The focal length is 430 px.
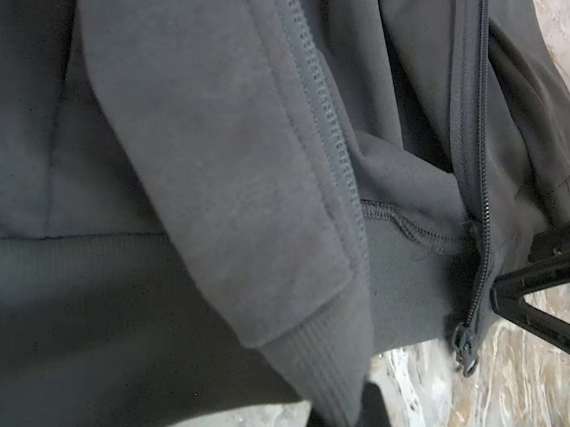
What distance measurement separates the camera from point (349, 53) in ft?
0.588

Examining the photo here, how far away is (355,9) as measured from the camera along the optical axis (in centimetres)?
17.3

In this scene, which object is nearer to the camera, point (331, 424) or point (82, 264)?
point (331, 424)

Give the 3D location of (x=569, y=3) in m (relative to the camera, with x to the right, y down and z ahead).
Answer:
(0.341, -0.235, 0.448)

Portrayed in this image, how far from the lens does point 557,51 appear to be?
1.274ft

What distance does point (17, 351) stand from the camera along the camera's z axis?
0.375 ft

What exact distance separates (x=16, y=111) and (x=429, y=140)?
0.162 metres

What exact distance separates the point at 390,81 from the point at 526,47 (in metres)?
0.161

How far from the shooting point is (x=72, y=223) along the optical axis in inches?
4.66

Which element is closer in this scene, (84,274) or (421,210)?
(84,274)

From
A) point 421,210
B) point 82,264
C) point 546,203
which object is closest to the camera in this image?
point 82,264

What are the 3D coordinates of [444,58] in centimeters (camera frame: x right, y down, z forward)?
(7.2, -6.5, 17.8)

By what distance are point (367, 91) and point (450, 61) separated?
0.040 metres

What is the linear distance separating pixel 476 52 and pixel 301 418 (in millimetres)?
156

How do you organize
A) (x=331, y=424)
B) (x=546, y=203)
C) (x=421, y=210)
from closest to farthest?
(x=331, y=424)
(x=421, y=210)
(x=546, y=203)

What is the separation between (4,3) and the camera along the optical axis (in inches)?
4.96

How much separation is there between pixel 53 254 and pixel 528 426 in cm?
24.1

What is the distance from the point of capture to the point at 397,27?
18.6cm

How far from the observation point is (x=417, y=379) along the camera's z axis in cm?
19.3

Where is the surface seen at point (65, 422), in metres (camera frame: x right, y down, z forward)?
(-0.053, 0.047, 0.119)

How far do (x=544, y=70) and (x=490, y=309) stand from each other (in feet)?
0.555

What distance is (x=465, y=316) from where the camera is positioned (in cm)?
20.9
